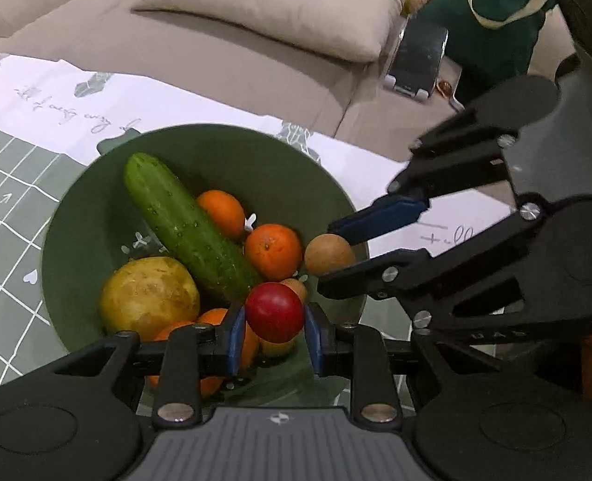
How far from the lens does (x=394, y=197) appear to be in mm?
162

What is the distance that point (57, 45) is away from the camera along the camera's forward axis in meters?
0.410

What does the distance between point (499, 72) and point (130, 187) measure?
0.627 m

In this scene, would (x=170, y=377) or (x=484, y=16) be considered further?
(x=484, y=16)

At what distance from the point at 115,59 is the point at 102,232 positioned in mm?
328

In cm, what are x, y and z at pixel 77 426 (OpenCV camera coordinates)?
(-3.8, 3.4, 4.6)

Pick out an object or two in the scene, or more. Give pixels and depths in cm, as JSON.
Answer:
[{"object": "cucumber", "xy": [184, 226], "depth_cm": 21.1}, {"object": "green bowl", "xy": [101, 216], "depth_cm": 21.8}, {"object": "yellow pear-like fruit", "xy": [147, 295], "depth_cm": 18.1}, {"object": "phone stand", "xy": [417, 58], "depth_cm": 44.4}, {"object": "beige sofa", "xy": [231, 54], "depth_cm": 43.6}, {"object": "red round fruit", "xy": [275, 312], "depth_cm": 15.0}]

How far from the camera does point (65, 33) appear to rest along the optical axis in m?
0.430

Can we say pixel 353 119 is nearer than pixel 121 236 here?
No

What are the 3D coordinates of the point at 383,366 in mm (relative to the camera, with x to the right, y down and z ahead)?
(23, 32, 83)

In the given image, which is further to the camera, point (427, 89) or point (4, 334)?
point (427, 89)

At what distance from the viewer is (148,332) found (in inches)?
7.02

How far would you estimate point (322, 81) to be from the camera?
1.488 feet

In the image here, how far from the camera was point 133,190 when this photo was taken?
0.686 ft

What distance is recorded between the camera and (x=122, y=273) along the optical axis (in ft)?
0.614

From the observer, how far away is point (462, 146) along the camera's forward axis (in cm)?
15.0

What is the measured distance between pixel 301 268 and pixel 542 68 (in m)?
0.903

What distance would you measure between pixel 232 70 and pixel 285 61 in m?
0.084
